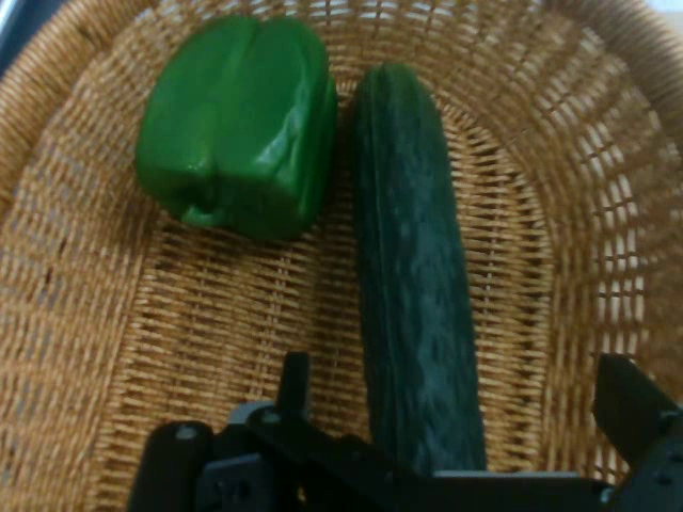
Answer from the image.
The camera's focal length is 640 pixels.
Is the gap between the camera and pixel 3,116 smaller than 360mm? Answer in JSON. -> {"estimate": true}
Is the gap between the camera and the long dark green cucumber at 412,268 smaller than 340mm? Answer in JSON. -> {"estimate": true}
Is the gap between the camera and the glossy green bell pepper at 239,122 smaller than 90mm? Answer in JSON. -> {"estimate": false}
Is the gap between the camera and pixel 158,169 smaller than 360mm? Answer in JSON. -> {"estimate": true}
